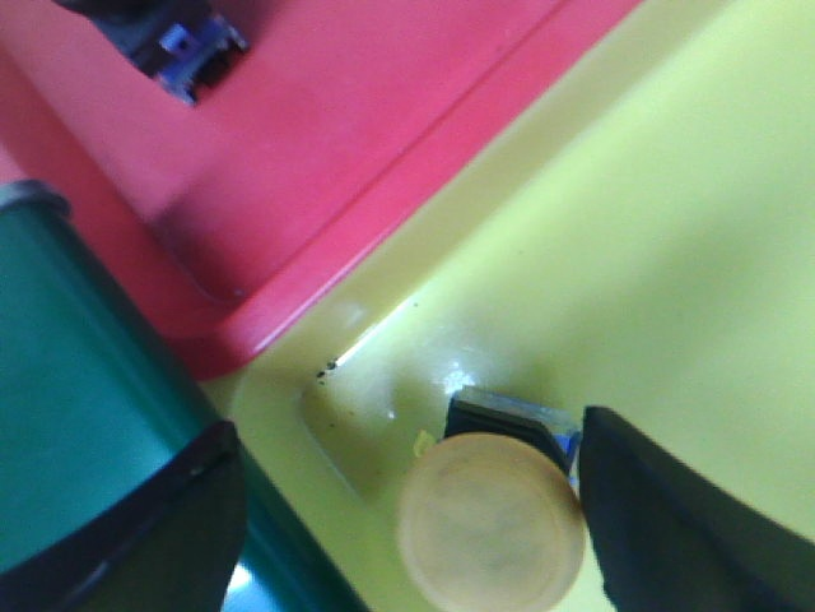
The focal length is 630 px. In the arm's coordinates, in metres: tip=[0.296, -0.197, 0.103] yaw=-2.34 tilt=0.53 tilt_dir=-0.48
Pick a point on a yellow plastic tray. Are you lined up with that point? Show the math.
Yellow plastic tray: pixel (675, 242)
Spot straight below the gripper: (420, 463)
Error right in the image ≈ 0.067 m
Error up in the image ≈ 0.055 m
Image right, in the arm's axes = (cos(yaw), sin(yaw)) = (cos(-2.34), sin(-2.34)) = (-0.696, -0.718)
Image up, in the arm's axes = (-sin(yaw), cos(yaw)) = (0.718, -0.696)
Move = error right · image right + error up · image up = 0.067 · (-0.696, -0.718) + 0.055 · (0.718, -0.696) = (-0.007, -0.086) m
Goal = tip + move = (0.296, -0.197) + (-0.007, -0.086) = (0.289, -0.283) m
Length of the move = √((-0.007)² + (-0.086)²) = 0.086 m
Lined up (within 0.02 m)? 0.086 ≥ 0.02, so no
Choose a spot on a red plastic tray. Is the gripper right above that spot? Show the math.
Red plastic tray: pixel (369, 140)
Spot straight below the gripper: (420, 463)
Error right in the image ≈ -0.026 m
Error up in the image ≈ 0.094 m
Image right, in the arm's axes = (cos(yaw), sin(yaw)) = (cos(-2.34), sin(-2.34)) = (-0.696, -0.718)
Image up, in the arm's axes = (-sin(yaw), cos(yaw)) = (0.718, -0.696)
Move = error right · image right + error up · image up = -0.026 · (-0.696, -0.718) + 0.094 · (0.718, -0.696) = (0.086, -0.047) m
Goal = tip + move = (0.296, -0.197) + (0.086, -0.047) = (0.382, -0.244) m
Length of the move = √(0.086² + (-0.047)²) = 0.098 m
Lined up (within 0.02 m)? 0.098 ≥ 0.02, so no
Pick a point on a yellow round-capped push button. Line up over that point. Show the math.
Yellow round-capped push button: pixel (492, 520)
Spot straight below the gripper: (420, 463)
Error right in the image ≈ 0.013 m
Error up in the image ≈ -0.009 m
Image right, in the arm's axes = (cos(yaw), sin(yaw)) = (cos(-2.34), sin(-2.34)) = (-0.696, -0.718)
Image up, in the arm's axes = (-sin(yaw), cos(yaw)) = (0.718, -0.696)
Move = error right · image right + error up · image up = 0.013 · (-0.696, -0.718) + (-0.009) · (0.718, -0.696) = (-0.016, -0.003) m
Goal = tip + move = (0.296, -0.197) + (-0.016, -0.003) = (0.280, -0.200) m
Length of the move = √((-0.016)² + (-0.003)²) = 0.016 m
Lined up already (within 0.02 m)? 0.016 < 0.02, so yes
